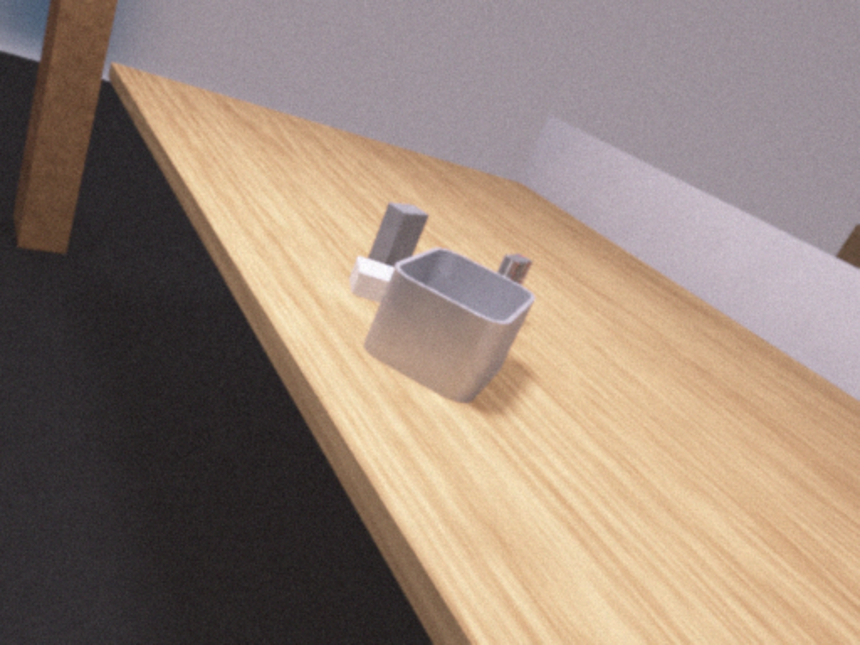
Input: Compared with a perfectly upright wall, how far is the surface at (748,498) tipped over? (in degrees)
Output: 90 degrees
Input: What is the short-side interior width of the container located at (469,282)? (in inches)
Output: 4 inches
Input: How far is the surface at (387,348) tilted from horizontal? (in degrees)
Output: 90 degrees
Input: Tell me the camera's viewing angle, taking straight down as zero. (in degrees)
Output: 69 degrees
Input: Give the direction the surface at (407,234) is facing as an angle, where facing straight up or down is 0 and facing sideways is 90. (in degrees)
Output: 89 degrees
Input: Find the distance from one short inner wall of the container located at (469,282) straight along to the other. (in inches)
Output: 5 inches
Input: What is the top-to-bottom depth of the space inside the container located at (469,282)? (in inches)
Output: 3 inches
